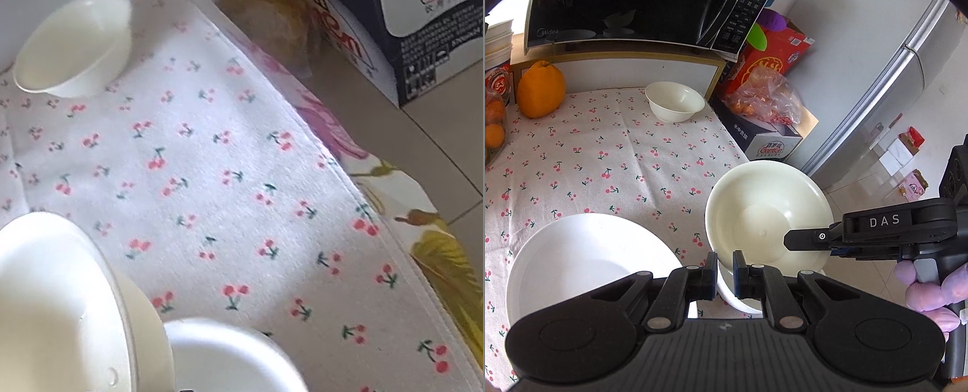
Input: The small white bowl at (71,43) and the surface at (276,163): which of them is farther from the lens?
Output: the small white bowl at (71,43)
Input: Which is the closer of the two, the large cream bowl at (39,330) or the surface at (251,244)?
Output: the large cream bowl at (39,330)
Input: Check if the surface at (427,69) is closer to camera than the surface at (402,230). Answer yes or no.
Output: no
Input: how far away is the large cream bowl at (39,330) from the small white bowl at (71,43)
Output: 33 cm
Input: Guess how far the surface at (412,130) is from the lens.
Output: 66 cm
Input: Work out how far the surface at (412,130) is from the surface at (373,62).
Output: 10 cm
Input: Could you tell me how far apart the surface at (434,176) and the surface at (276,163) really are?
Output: 39 cm
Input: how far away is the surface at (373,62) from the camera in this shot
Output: 66 cm
